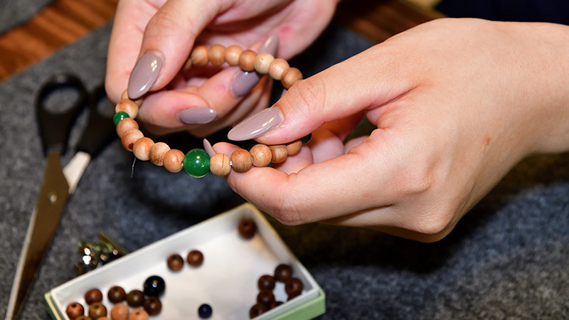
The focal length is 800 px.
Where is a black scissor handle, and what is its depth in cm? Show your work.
Pixel: (59, 119)
Opposite edges: (49, 151), (67, 74)
Size in pixels = sqrt((67 - 49)^2 + (151 - 74)^2) = 79 px
Physical size ≈ 3.6 cm
Depth = focal length * physical size / size in pixels = 800 * 3.6 / 79 = 36.5 cm
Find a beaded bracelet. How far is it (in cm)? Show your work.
Pixel: (200, 156)
Opposite edges: (129, 150), (301, 79)
Size in pixels = sqrt((301 - 129)^2 + (150 - 79)^2) = 186 px
Physical size ≈ 6.5 cm
Depth = focal length * physical size / size in pixels = 800 * 6.5 / 186 = 28.0 cm
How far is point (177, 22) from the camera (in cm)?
30.0
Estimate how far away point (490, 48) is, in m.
0.277
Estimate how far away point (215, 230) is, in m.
0.321
